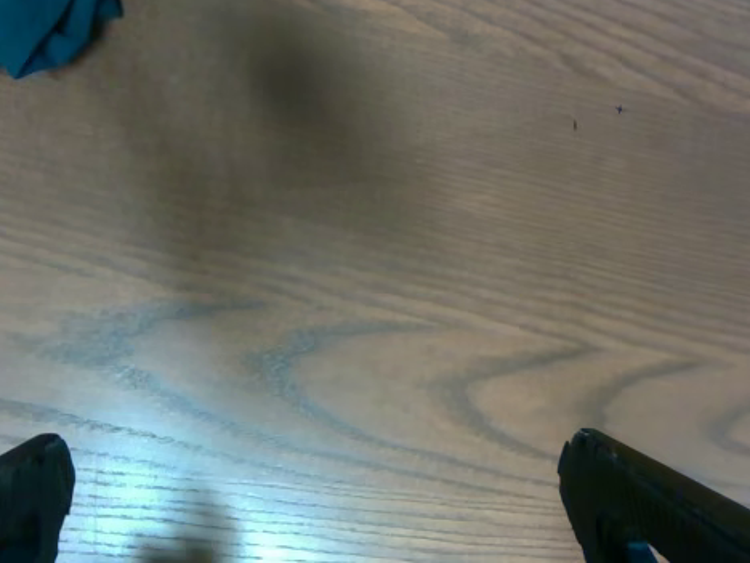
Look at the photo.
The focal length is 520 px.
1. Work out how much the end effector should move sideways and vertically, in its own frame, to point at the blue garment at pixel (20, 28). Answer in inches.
5.6 in to the left and 2.8 in up
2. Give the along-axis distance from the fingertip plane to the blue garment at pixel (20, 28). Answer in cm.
20.3 cm
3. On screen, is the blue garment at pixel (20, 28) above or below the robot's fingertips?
above
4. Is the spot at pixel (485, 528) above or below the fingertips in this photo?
below
